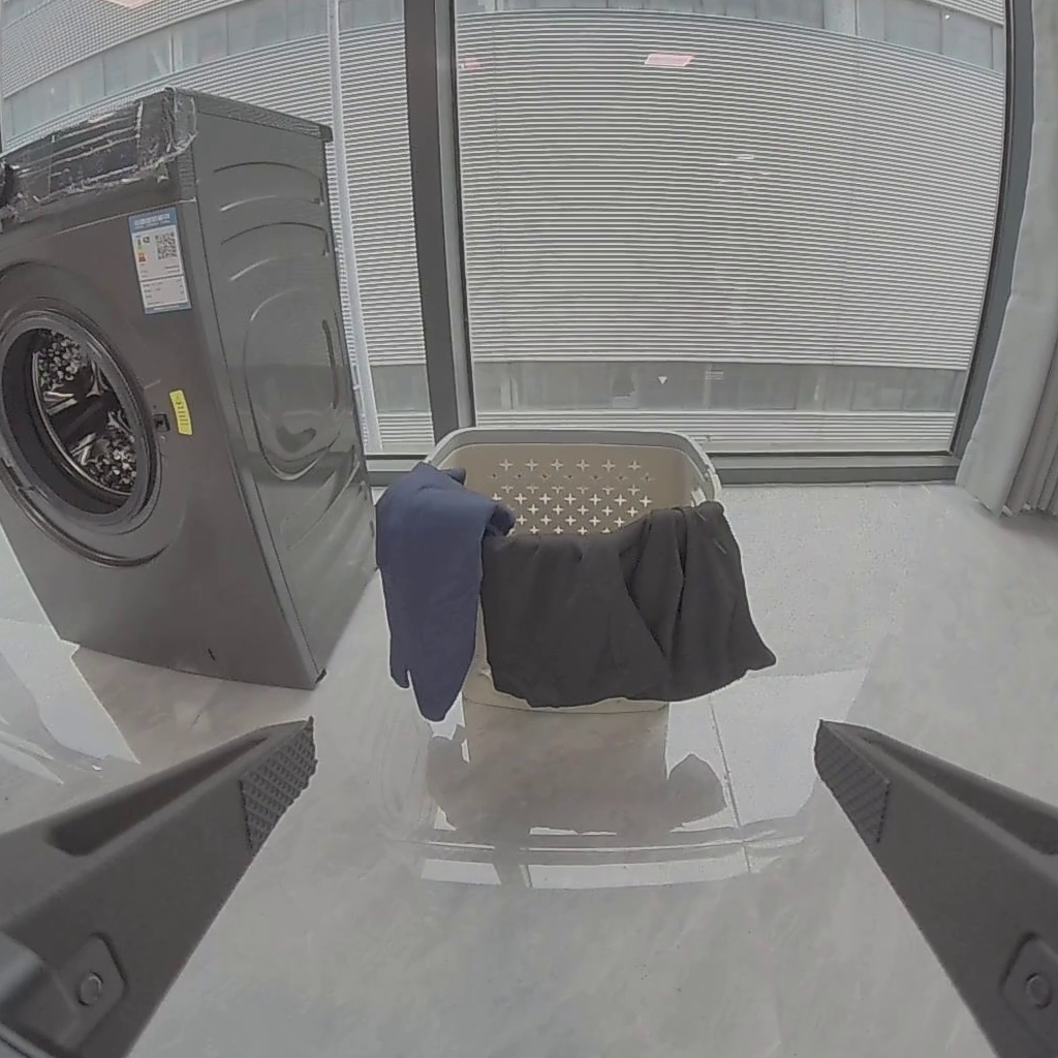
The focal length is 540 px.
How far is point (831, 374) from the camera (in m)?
1.339
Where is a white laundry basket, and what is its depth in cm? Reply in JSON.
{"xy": [566, 484], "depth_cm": 84.6}
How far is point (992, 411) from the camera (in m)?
1.132
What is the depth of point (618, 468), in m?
0.827
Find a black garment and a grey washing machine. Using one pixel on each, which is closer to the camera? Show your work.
Black garment: pixel (643, 610), depth: about 59.1 cm
Grey washing machine: pixel (126, 279), depth: about 48.7 cm
Depths: 48.7 < 59.1
Closer: grey washing machine
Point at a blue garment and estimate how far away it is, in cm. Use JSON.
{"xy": [436, 522], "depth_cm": 57.5}
